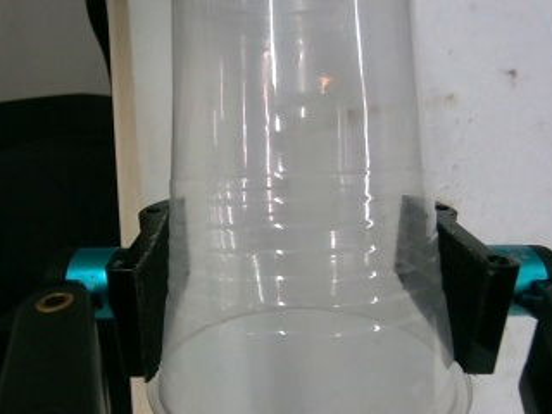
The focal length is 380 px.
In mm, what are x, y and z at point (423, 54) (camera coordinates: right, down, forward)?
(102, -106, 266)

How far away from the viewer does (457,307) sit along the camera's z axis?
85mm

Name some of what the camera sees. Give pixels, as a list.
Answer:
- cup wall [294,130]

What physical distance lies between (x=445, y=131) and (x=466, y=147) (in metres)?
0.02

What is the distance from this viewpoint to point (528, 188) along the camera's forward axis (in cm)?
23.9

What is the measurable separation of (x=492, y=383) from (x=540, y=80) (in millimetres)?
201

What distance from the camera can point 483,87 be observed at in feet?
0.85

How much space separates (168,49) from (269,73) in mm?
129

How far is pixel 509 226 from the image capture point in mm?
231

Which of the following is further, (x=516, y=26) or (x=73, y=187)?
(x=73, y=187)

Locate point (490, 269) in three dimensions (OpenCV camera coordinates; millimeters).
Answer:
(41, 12, 75)

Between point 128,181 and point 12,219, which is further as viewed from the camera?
point 12,219

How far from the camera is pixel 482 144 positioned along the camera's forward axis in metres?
0.25

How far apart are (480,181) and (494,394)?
12.0 cm

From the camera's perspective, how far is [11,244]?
0.33 m

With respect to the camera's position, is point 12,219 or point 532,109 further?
point 12,219

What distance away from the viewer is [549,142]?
9.85 inches

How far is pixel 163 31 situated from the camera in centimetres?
26.1
